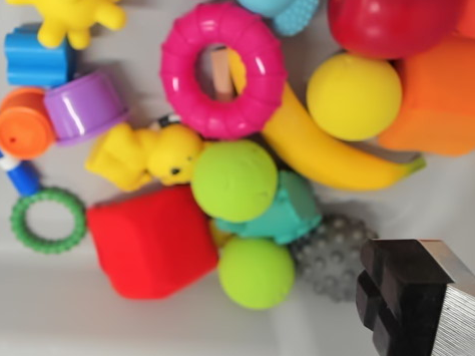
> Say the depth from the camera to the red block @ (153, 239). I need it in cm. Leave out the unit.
38.6
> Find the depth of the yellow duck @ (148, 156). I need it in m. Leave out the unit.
0.377
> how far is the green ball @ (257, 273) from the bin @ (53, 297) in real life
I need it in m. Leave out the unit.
0.171
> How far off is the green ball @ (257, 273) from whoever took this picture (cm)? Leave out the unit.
38.6
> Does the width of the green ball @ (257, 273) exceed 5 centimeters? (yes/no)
yes
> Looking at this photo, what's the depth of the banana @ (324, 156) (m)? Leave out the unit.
0.363
